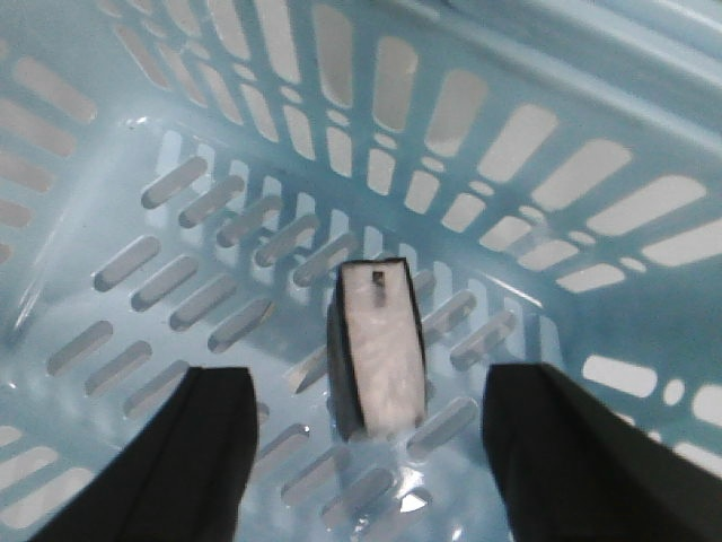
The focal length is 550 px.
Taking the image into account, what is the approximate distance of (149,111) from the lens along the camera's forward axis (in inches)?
11.24

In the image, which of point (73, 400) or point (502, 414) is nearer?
point (502, 414)

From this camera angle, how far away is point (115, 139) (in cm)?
28.2

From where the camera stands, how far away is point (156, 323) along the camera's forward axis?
0.277 m

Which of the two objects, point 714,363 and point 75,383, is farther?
point 75,383

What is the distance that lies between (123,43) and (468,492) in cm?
25.2

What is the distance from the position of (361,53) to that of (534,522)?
0.390 ft

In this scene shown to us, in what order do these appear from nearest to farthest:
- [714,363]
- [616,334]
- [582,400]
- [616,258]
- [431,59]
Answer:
[582,400], [431,59], [714,363], [616,258], [616,334]

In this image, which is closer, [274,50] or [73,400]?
[274,50]

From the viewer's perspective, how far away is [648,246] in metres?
0.174

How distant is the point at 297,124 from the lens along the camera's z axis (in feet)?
0.743

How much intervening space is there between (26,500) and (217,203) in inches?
6.80

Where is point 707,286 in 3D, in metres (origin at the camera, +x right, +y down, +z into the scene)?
(0.104, 0.008, 0.167)

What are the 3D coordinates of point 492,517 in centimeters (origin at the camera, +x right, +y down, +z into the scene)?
(6.3, 12.2, 26.3)

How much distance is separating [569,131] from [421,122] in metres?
0.049

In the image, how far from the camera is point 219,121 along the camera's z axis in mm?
275

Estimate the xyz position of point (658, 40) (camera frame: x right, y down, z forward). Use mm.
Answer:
(56, -41, 105)

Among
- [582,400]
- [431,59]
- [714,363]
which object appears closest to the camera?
[582,400]

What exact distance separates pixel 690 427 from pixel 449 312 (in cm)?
12.2

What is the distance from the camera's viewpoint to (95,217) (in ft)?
0.929

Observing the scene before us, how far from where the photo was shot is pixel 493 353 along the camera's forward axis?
0.897 ft

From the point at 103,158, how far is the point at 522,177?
0.211 metres

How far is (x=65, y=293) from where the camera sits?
10.94 inches
